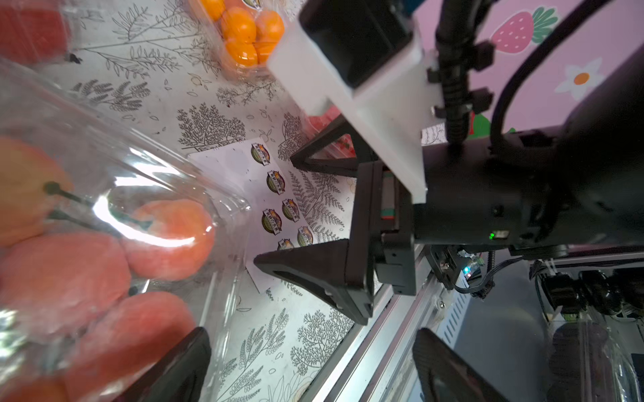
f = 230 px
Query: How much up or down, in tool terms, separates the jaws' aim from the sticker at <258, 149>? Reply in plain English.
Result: The sticker at <258, 149> is 3.8 cm up.
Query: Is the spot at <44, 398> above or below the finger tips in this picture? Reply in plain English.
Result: The spot at <44, 398> appears below the finger tips in the picture.
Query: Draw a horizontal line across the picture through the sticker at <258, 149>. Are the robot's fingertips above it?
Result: No.
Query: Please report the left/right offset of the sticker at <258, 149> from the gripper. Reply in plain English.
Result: Probably 5.3 cm to the left.
